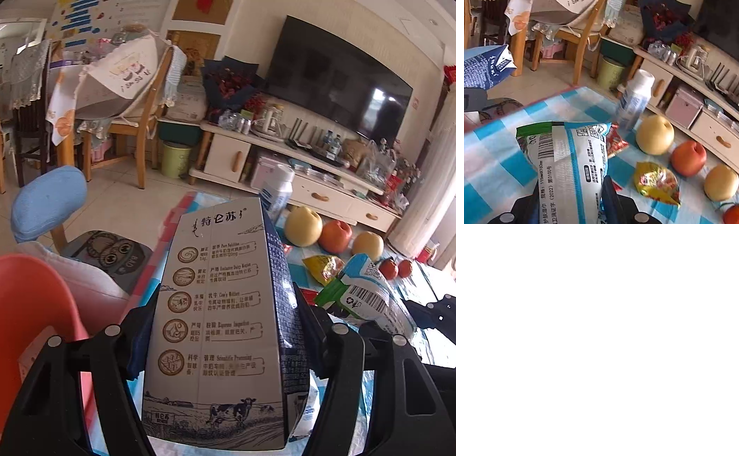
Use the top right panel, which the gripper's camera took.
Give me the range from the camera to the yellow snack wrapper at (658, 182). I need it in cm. Close to 29.9 centimetres.
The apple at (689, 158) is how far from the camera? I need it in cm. 34.6 centimetres or so.
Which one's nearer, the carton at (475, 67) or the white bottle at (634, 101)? The carton is the nearer one.
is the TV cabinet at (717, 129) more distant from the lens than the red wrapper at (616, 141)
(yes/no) yes
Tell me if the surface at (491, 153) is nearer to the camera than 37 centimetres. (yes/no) yes
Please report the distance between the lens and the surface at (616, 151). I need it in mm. Depth: 344 millimetres.
